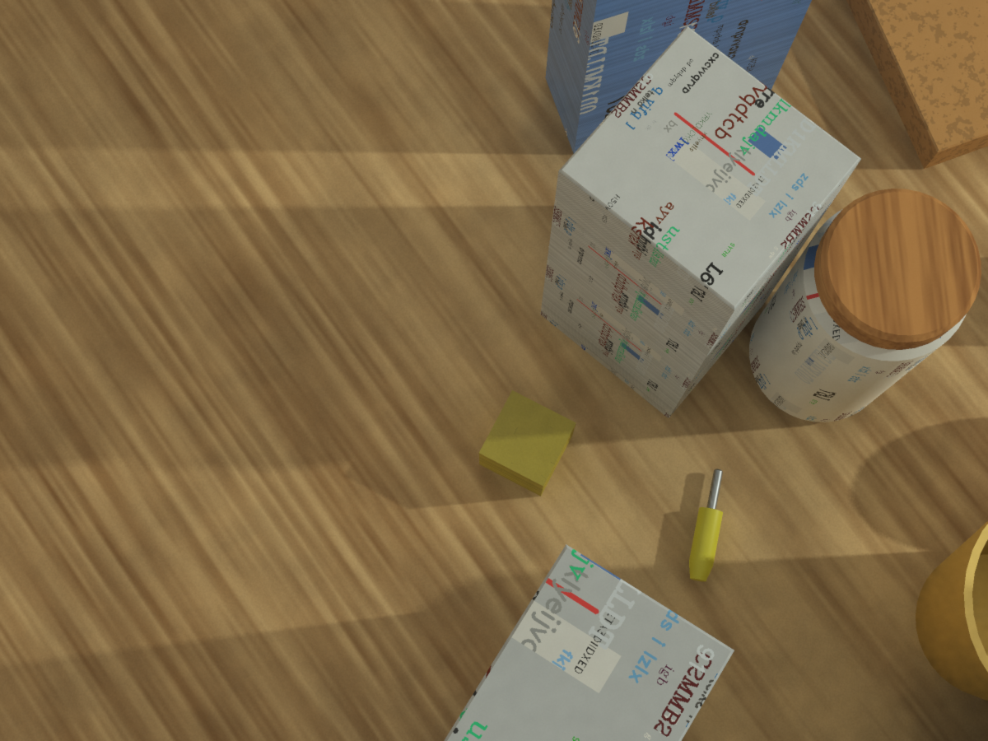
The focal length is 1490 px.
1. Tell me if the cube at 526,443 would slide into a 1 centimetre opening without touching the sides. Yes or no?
No
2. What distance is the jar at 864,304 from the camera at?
51.8 centimetres
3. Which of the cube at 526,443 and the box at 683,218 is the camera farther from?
The cube
